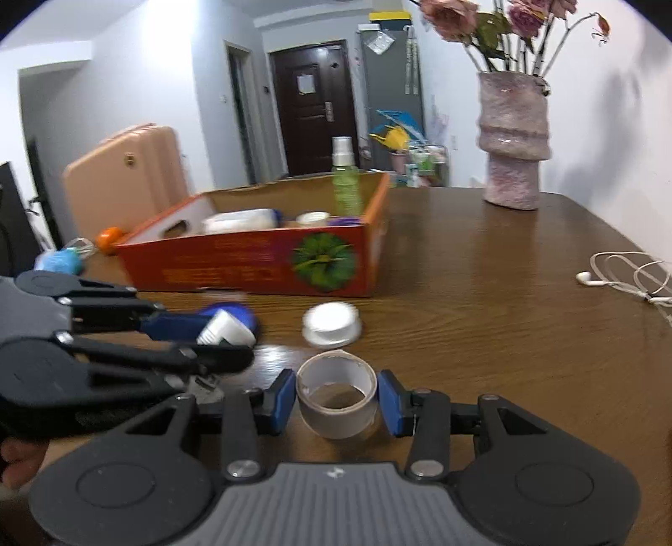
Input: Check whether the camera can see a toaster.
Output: No
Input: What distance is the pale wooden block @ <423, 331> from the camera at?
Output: Not in the image
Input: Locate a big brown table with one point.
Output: <483, 294>
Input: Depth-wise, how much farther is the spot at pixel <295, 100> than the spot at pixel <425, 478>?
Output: Approx. 392.7 cm
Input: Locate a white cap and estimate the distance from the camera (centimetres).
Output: <332, 324>, 23.4 cm
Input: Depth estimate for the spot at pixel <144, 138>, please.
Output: Approx. 48.8 cm
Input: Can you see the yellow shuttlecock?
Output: No
